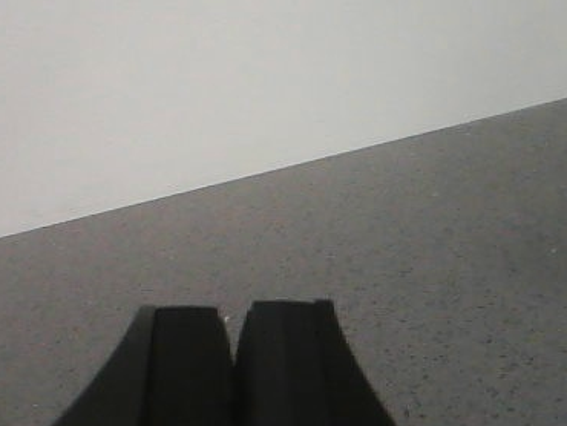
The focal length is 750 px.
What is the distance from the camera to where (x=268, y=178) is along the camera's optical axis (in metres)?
0.671

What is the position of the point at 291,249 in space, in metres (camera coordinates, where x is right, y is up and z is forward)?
(0.005, -0.024, 0.513)

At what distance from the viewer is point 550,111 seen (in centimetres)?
67.6

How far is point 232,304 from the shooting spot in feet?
1.497

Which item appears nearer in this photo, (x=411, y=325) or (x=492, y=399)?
(x=492, y=399)

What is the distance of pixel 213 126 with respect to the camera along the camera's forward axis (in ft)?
2.208

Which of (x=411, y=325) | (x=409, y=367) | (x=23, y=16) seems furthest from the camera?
(x=23, y=16)

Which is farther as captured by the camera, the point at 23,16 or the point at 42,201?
the point at 42,201

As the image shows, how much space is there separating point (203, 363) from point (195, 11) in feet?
1.888

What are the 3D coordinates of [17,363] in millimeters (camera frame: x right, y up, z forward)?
(-155, -88, 442)

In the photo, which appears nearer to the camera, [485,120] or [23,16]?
[23,16]

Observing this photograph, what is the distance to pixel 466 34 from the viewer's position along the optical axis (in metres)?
0.673

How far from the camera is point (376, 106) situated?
0.684m

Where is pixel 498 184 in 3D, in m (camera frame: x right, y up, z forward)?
(0.150, 0.020, 0.545)

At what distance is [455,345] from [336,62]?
0.357 metres

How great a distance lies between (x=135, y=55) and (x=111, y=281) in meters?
0.218

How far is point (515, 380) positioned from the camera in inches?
13.18

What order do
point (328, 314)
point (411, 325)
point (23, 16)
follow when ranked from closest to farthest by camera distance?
point (328, 314)
point (411, 325)
point (23, 16)

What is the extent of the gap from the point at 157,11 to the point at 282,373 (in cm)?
58.2

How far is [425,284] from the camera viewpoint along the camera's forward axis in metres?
0.431

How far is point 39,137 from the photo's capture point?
0.657m

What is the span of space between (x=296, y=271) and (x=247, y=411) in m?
0.390

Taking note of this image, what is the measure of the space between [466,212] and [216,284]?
0.562ft
